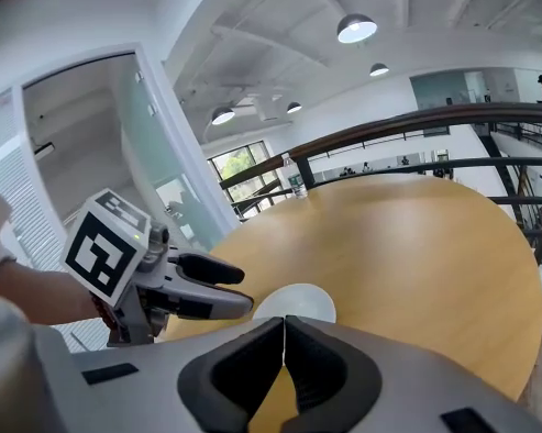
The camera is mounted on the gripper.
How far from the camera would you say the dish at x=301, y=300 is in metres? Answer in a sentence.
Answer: The distance from the camera to the dish at x=301, y=300 is 0.27 m.
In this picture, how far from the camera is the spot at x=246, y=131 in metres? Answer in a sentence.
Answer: From where the picture was taken, the spot at x=246, y=131 is about 4.95 m away.
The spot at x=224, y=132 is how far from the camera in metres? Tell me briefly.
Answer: The spot at x=224, y=132 sits 4.42 m from the camera.
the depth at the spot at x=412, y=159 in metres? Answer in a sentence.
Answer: From the viewpoint of this photo, the spot at x=412, y=159 is 4.04 m away.
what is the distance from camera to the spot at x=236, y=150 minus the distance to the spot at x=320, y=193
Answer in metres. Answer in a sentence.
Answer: Along the viewing axis, the spot at x=236, y=150 lies beyond the spot at x=320, y=193 by 4.52 m.
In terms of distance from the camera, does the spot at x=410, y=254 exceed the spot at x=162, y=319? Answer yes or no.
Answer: Yes.
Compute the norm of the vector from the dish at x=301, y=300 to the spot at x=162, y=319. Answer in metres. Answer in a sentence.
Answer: The dish at x=301, y=300 and the spot at x=162, y=319 sit about 0.22 m from each other.
